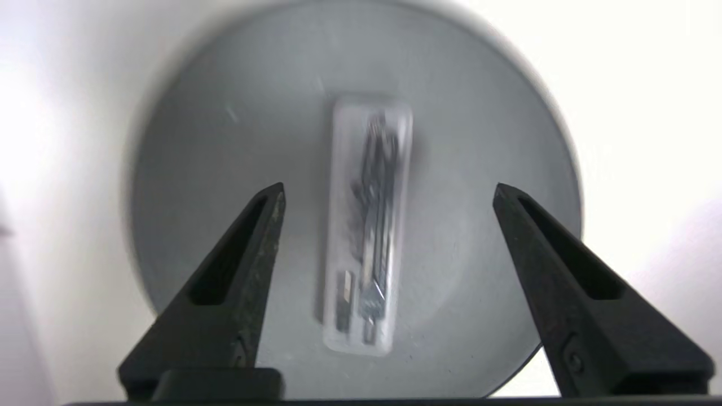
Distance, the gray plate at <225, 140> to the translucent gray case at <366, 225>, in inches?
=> Somewhere around 3.4 in.
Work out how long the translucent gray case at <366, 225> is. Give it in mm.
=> About 139 mm.
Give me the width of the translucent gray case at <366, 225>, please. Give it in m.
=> Looks like 0.040 m.
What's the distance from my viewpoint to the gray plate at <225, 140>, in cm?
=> About 19.1 cm.
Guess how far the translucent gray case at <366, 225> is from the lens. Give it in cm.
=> Close to 19.1 cm.
